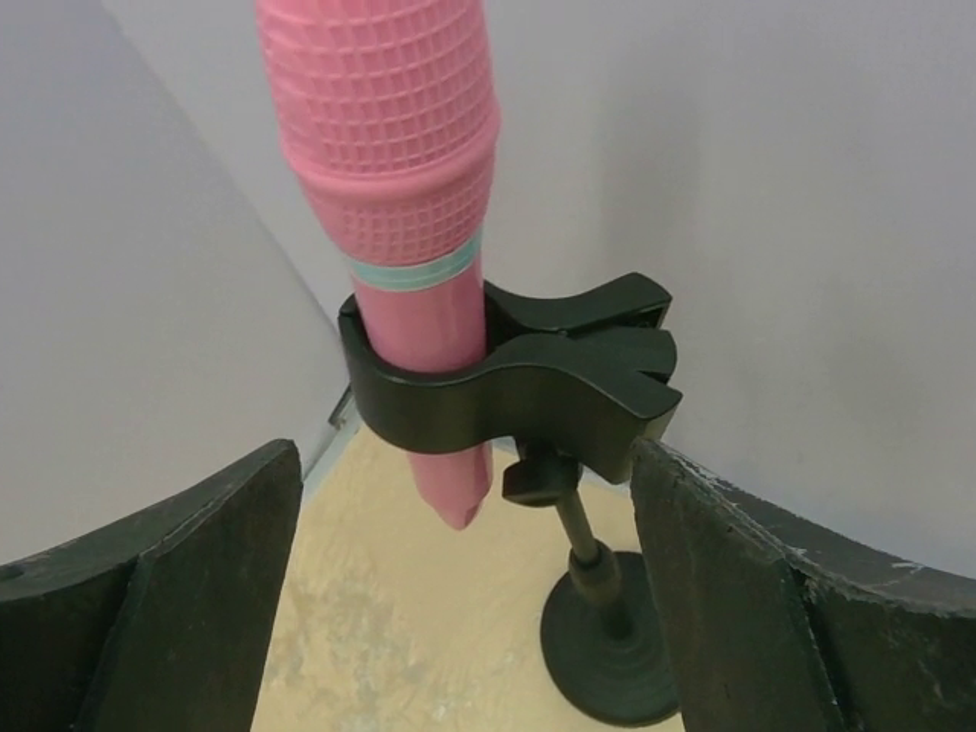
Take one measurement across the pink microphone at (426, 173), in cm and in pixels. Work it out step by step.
Real size ≈ 3.8 cm
Edge pixels: (305, 192), (493, 164)
Size in the image = √((493 − 305)² + (192 − 164)²) = 190 px
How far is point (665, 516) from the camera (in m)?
0.127
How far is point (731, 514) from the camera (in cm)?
10.1
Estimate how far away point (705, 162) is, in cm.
26.8
